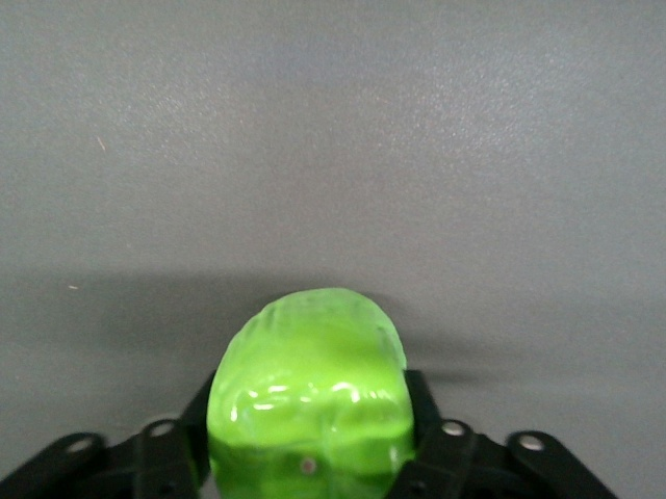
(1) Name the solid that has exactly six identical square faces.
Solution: A cube
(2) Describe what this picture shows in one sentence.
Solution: A shiny bright green object with a rounded top sits between the black jaws of a gripper, in front of a plain grey surface.
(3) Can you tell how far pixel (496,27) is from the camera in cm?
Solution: The camera is separated from pixel (496,27) by 16.5 centimeters.
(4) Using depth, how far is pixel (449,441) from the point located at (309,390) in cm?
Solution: The 3D distance between pixel (449,441) and the point located at (309,390) comes to 3.9 centimeters.
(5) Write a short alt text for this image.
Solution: Glossy green object between black gripper jaws
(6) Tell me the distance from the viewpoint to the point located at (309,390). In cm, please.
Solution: The distance from the camera to the point located at (309,390) is 11.0 centimeters.
